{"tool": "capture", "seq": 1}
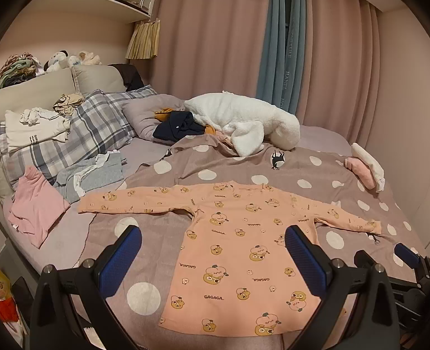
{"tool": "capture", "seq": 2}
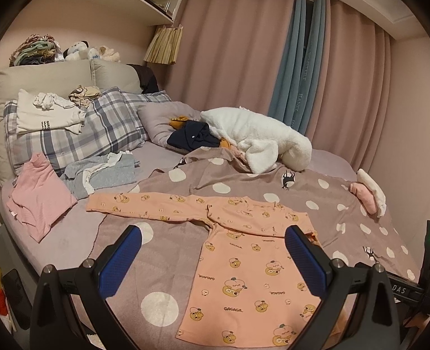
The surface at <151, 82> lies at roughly 1.126 m from the camera.
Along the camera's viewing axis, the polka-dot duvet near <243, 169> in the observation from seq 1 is 0.667 m out.
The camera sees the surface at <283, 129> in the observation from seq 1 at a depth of 0.673 m.
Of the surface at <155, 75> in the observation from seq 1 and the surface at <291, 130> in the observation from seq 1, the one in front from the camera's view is the surface at <291, 130> in the observation from seq 1.
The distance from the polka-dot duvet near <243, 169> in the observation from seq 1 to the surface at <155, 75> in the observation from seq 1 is 1.304 m.
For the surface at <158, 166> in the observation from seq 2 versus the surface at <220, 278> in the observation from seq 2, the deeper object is the surface at <158, 166> in the observation from seq 2.
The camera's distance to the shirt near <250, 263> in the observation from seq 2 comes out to 0.328 m.
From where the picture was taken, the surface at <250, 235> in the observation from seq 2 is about 0.413 m away.
